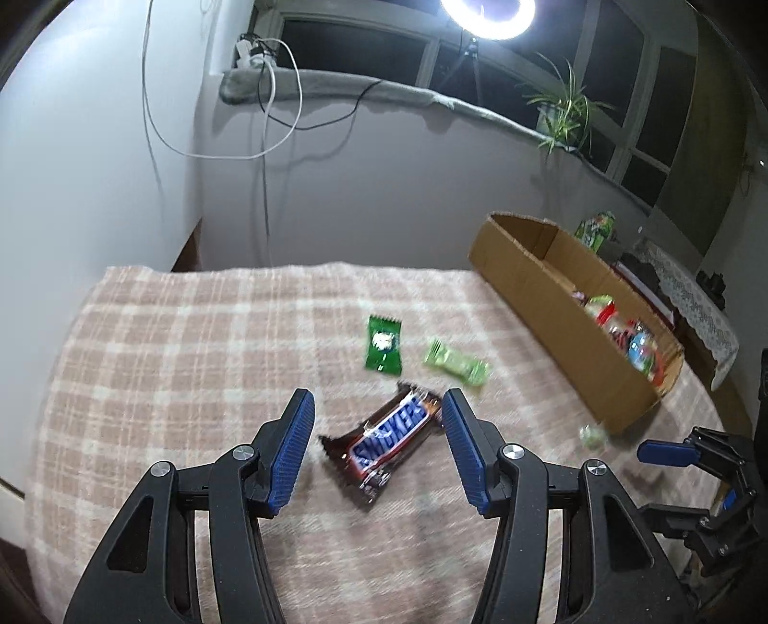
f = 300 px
Operator: Can the hand, opened 1 cm, get around the green candy at (382, 358)? Return JSON.
Robot: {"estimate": false}
Operator: Is the potted plant farther from the camera than the green candy at (382, 358), or is it the other way around? Return JSON.
Robot: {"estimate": "potted plant"}
Operator: i need the depth for the cardboard box
Give it in centimetres. Return JSON.
Robot: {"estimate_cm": 23.2}
